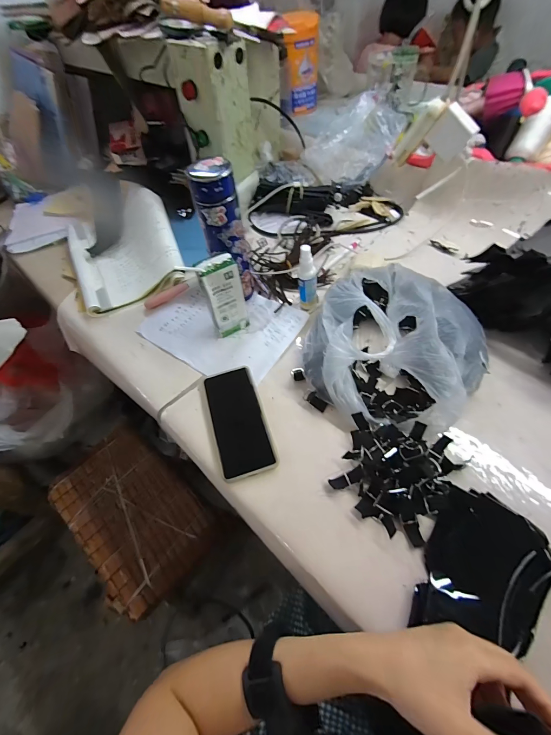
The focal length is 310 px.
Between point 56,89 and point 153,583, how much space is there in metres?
1.127

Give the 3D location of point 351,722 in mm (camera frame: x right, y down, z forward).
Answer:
(79, 368, 323)

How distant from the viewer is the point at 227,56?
545mm

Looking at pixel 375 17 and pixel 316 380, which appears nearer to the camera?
pixel 316 380

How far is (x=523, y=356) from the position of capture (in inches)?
18.21

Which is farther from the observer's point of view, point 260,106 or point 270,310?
point 260,106

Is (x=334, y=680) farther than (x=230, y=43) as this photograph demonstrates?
No

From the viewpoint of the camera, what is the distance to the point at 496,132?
610 millimetres

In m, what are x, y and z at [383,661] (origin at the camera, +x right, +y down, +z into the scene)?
(0.077, 0.208, 0.221)

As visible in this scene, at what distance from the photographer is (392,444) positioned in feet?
1.281

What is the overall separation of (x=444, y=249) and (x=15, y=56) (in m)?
1.126

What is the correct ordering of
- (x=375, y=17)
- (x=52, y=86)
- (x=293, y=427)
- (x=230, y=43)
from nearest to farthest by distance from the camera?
1. (x=293, y=427)
2. (x=230, y=43)
3. (x=52, y=86)
4. (x=375, y=17)

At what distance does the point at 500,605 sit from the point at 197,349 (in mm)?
489

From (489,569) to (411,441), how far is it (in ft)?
0.465

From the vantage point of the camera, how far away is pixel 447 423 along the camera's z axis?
0.379m

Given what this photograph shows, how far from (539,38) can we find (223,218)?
166.3cm

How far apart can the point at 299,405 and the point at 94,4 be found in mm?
838

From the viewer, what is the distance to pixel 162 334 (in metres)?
0.544

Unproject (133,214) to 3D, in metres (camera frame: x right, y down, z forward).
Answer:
(-0.306, -0.330, 0.672)

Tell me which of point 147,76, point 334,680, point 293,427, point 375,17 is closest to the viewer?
point 334,680

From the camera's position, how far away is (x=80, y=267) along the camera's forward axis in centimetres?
62.9

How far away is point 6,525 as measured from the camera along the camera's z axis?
0.881 m

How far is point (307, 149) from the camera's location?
0.759 m
